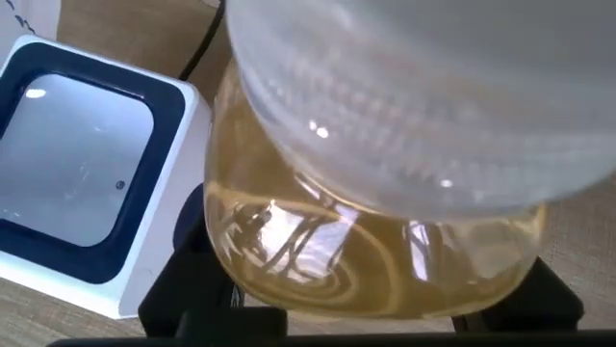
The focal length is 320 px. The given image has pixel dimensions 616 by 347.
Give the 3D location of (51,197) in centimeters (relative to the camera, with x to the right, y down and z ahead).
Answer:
(-10.3, 1.0, 12.6)

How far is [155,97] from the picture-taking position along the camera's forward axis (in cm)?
13.3

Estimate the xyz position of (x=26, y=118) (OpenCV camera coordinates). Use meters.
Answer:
(-0.119, -0.023, 0.132)

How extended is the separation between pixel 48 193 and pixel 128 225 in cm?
3.5

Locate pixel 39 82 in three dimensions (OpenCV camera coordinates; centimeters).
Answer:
(-11.5, -3.9, 13.5)

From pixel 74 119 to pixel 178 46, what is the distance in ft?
0.346

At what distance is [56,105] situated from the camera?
0.437 feet

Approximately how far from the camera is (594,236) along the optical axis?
186mm

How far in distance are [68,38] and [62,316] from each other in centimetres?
18.1

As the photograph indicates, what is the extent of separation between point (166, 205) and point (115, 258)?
2.8 cm

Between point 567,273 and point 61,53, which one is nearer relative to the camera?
point 61,53

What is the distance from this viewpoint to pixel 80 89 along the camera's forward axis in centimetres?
13.4

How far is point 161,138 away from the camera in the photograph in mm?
130

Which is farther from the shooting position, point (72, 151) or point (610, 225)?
point (610, 225)

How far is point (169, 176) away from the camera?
130 millimetres

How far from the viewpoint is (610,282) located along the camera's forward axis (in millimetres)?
178

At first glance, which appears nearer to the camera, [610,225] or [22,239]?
[22,239]

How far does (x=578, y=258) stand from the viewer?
0.181 meters

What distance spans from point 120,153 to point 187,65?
10.3cm

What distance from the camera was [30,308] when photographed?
0.541ft
